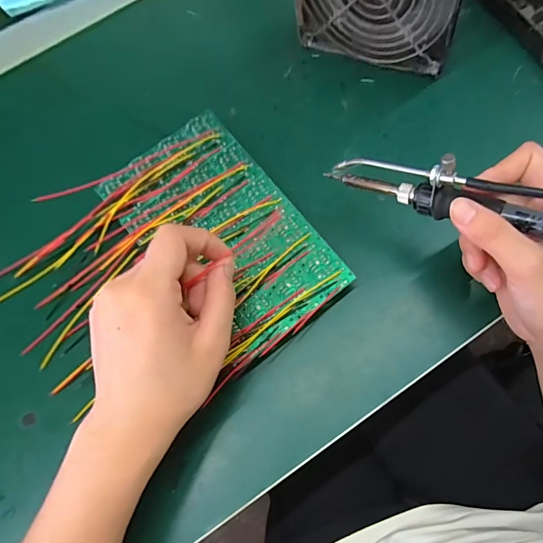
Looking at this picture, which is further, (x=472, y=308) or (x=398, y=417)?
(x=398, y=417)

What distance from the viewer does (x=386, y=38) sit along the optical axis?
34.0cm

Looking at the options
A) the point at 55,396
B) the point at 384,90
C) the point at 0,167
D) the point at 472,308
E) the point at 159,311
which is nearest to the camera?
the point at 159,311

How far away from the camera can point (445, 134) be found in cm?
33.7

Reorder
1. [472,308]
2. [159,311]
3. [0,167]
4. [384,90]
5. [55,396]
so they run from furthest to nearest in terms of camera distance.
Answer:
[0,167], [384,90], [55,396], [472,308], [159,311]

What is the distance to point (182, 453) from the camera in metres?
0.272

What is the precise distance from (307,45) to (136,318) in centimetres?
27.7

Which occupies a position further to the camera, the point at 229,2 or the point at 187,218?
the point at 229,2

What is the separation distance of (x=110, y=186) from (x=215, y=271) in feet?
0.427

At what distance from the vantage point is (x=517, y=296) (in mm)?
216

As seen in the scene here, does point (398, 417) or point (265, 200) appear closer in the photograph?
point (265, 200)

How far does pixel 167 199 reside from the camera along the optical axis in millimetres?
332

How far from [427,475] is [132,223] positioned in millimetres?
329

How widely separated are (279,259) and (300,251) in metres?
0.016

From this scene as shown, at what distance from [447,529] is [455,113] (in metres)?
0.346

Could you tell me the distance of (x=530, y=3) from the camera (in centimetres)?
33.7

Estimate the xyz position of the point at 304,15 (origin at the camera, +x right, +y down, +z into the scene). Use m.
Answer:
(0.032, -0.189, 0.359)

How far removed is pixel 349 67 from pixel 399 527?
0.393m

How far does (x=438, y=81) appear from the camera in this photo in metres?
0.349

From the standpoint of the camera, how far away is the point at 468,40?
358 millimetres

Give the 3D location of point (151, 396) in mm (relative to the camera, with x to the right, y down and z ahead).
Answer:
(-61, 68, 225)

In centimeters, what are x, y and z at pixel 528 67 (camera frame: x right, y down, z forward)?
(21.2, -16.2, 33.8)

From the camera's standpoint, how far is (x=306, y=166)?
0.343 meters
